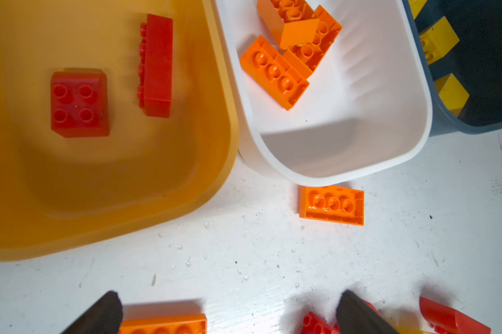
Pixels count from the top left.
With respect to the fingers, the adjoining white tub at x=355, y=127 is located on the right.
Lining up the fingers on the plastic orange brick at x=263, y=63 means moving them 36 mm right and 78 mm up.
The horizontal offset in the image from the tool tip to the yellow tub at x=15, y=192 is 146 mm left.
